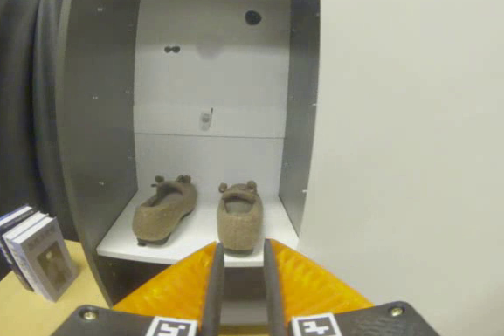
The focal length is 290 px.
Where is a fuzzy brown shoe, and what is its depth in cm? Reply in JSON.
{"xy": [240, 202], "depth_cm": 51.6}
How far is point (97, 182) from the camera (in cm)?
43.1
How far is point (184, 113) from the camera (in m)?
0.63
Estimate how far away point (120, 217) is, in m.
0.50
